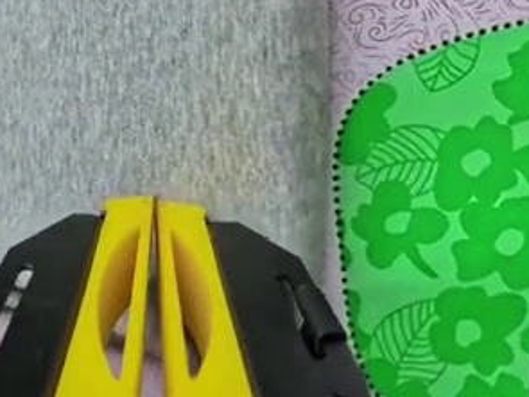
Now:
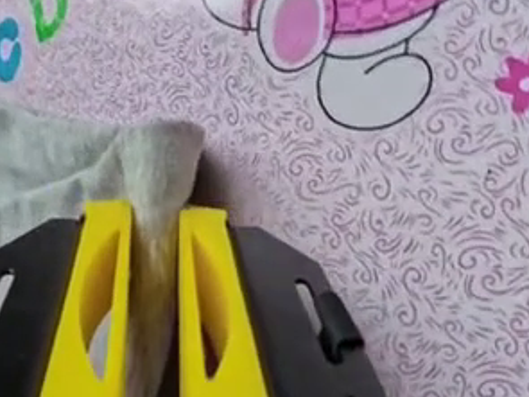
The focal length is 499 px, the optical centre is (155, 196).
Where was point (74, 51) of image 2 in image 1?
out of view
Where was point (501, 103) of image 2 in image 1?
out of view
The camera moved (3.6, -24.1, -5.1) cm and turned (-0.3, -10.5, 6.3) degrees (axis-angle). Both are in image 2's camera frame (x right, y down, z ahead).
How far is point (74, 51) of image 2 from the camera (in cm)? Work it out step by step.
Same point in image 1: out of view, so can't triangulate
Depth by eye ≈ 27.9 cm
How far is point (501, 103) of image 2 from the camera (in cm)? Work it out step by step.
Same point in image 1: out of view, so can't triangulate
Depth by eye ≈ 12.2 cm
